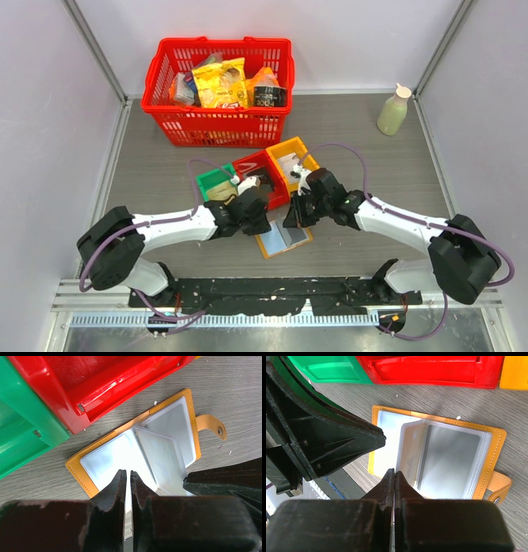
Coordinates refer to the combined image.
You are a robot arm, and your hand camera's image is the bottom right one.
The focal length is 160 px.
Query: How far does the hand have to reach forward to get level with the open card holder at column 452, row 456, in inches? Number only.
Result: 1.1
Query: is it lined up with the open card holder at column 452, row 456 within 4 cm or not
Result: No
